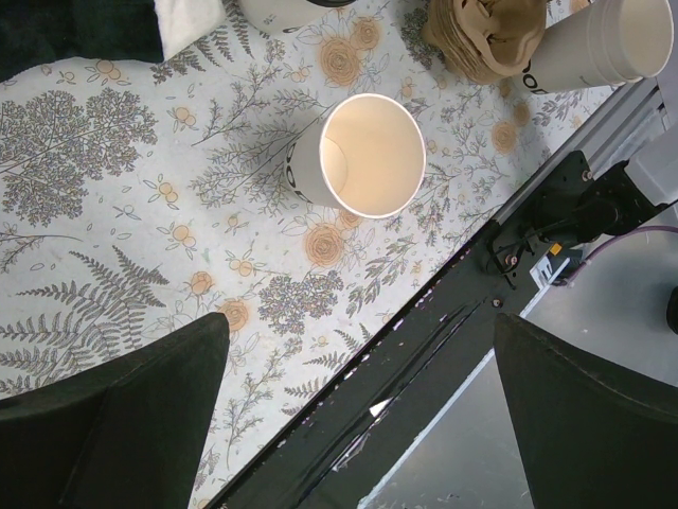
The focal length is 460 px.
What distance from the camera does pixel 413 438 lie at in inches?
19.52

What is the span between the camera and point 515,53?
0.426 metres

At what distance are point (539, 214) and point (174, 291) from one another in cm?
41.2

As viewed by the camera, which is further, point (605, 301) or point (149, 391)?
point (605, 301)

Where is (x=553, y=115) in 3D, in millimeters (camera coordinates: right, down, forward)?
(273, -177, 560)

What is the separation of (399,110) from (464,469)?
1.406 feet

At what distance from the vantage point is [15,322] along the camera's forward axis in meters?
0.334

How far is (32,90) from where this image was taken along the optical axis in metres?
0.329

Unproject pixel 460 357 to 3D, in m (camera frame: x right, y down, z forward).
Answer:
(0.141, 0.119, 0.516)

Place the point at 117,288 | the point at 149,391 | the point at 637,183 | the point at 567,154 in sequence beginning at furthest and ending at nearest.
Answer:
the point at 567,154 > the point at 637,183 > the point at 117,288 > the point at 149,391

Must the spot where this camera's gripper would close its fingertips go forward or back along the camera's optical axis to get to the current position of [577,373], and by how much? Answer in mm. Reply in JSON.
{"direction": "back", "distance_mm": 60}

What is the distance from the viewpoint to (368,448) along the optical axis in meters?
0.469

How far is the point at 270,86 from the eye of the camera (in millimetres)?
401

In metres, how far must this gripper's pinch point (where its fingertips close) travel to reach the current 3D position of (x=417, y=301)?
0.350

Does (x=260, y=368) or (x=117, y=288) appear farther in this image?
(x=260, y=368)

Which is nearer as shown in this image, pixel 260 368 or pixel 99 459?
pixel 99 459

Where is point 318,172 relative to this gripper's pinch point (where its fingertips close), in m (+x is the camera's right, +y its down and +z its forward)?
(-0.022, -0.077, 0.167)

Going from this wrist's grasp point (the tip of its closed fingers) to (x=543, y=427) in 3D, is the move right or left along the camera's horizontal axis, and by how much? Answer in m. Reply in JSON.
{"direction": "right", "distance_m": 0.041}

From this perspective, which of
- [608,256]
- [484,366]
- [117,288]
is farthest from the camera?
[608,256]

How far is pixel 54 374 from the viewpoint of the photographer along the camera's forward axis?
0.347 m

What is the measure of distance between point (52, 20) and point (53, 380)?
24.4 centimetres

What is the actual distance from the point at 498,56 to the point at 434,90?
7.2 cm

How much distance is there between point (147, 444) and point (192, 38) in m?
0.330

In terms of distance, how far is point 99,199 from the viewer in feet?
1.154

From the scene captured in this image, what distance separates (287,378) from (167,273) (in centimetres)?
14.4

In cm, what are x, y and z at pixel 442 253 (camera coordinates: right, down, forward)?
(11.5, 0.0, 49.8)

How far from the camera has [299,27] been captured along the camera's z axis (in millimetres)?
376
